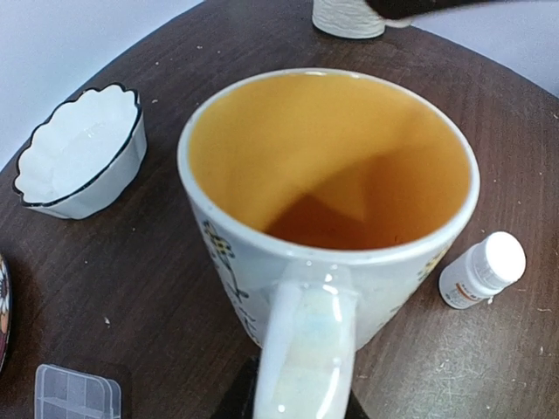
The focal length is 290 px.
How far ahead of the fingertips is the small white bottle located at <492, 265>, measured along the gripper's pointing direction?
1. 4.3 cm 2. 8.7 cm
1.
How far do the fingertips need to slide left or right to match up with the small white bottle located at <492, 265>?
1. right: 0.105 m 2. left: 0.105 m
1.
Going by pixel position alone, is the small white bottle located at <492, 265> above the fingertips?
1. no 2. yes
2.
